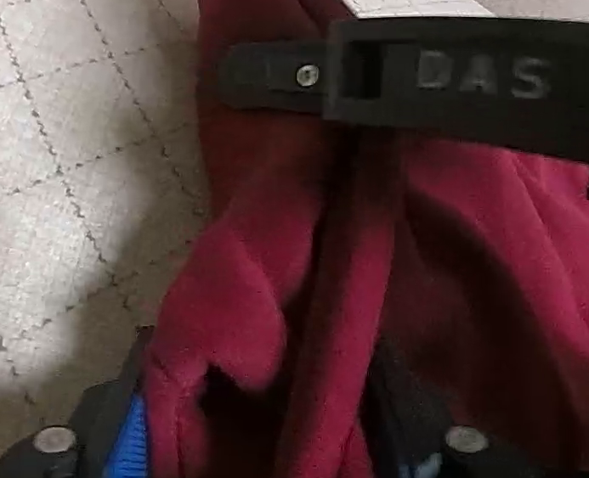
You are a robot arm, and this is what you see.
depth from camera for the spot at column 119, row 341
12.2 centimetres
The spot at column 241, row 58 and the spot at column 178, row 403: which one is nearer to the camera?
the spot at column 178, row 403
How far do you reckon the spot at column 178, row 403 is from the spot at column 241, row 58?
8.6 centimetres
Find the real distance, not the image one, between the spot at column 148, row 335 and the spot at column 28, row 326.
3.1 centimetres
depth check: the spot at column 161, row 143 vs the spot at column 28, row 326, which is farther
the spot at column 161, row 143
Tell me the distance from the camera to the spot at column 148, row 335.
10.6 centimetres
